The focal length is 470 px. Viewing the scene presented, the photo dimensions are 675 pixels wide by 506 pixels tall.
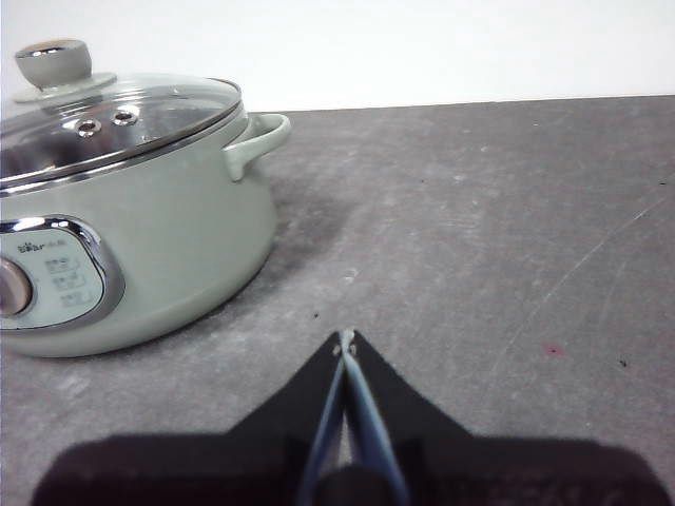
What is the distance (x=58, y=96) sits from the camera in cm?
31.8

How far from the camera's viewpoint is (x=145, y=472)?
52 millimetres

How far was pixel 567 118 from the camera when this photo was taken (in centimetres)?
61.9

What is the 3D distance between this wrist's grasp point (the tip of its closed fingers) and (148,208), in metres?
0.201

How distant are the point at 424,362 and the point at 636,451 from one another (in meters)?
0.116

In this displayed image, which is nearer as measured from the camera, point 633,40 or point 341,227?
point 341,227

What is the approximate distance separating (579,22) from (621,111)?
13.4 centimetres

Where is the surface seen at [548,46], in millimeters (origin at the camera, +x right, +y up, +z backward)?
(283, 286, -666)

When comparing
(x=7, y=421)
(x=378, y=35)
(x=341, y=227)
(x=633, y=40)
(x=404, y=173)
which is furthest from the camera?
(x=378, y=35)

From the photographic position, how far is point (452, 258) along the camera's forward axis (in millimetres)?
388

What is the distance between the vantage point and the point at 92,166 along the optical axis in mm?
267

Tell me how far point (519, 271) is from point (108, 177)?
0.940ft

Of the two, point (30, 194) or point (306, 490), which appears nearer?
point (306, 490)

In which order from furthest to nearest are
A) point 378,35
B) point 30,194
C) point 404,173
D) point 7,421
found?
point 378,35
point 404,173
point 7,421
point 30,194

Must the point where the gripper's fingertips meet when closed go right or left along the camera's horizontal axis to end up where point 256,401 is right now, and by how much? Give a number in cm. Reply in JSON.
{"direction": "left", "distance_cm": 5.4}

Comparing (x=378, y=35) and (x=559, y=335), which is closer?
(x=559, y=335)

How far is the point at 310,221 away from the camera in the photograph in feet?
1.570

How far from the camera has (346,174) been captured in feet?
1.868

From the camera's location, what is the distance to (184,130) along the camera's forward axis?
11.72 inches

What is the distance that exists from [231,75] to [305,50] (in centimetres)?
15.6

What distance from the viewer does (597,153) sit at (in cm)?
51.9

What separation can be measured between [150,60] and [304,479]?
977 millimetres

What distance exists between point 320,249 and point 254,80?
1.771 ft

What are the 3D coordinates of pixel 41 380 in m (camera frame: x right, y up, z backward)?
(-0.209, -0.089, -0.328)

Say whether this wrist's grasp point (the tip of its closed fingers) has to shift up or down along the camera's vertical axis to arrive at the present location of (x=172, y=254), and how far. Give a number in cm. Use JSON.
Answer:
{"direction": "up", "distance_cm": 2.4}

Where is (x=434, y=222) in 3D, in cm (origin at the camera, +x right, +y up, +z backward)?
(8.2, 2.7, -44.3)

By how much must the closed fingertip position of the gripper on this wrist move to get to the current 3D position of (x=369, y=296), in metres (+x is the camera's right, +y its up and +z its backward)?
(0.018, -0.009, -0.227)
